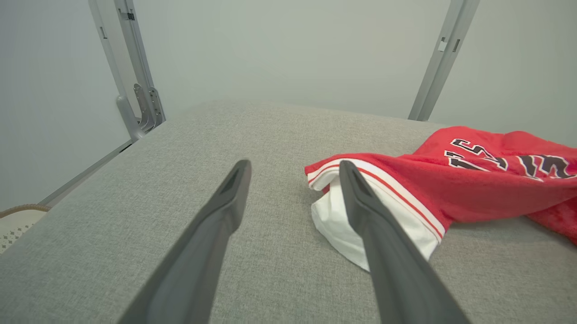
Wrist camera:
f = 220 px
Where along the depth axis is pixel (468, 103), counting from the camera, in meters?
~0.662m
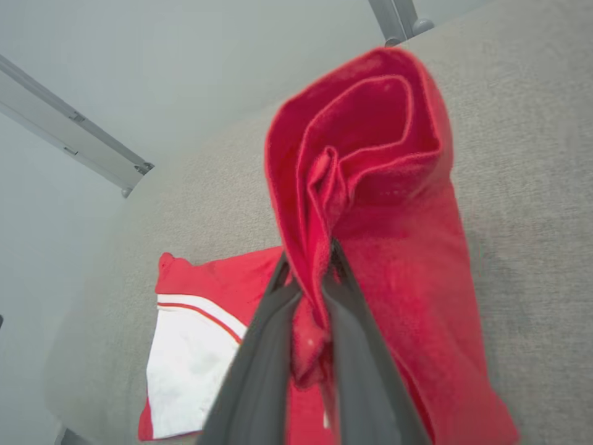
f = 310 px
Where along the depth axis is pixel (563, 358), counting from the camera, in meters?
~0.141m
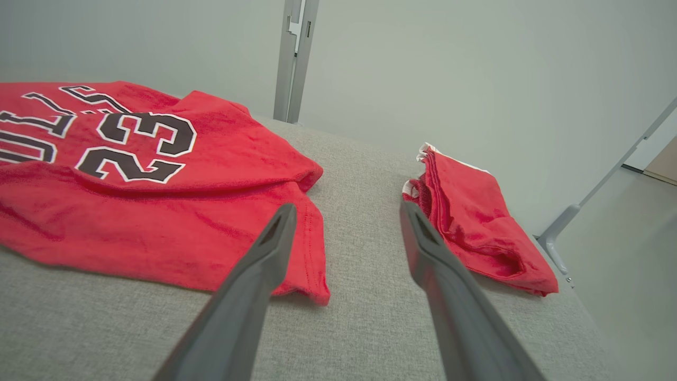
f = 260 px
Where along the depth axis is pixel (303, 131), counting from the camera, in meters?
~0.425m
